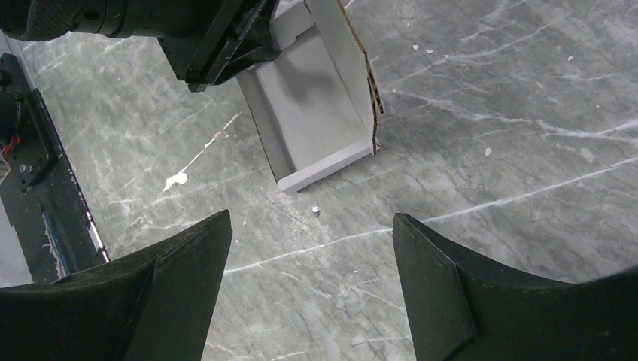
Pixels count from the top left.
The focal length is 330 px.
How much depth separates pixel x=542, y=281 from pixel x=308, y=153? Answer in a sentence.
Along the depth axis, pixel x=308, y=153 lies beyond pixel x=542, y=281 by 0.199 m.
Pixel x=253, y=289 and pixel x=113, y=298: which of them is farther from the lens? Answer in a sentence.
Looking at pixel x=253, y=289 and pixel x=113, y=298, the one further back is pixel x=253, y=289.
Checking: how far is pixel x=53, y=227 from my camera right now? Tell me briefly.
Pixel x=53, y=227 is at a depth of 0.384 m.
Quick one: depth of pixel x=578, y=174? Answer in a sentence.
Relative to the camera, pixel x=578, y=174 sits at a depth of 0.197 m.
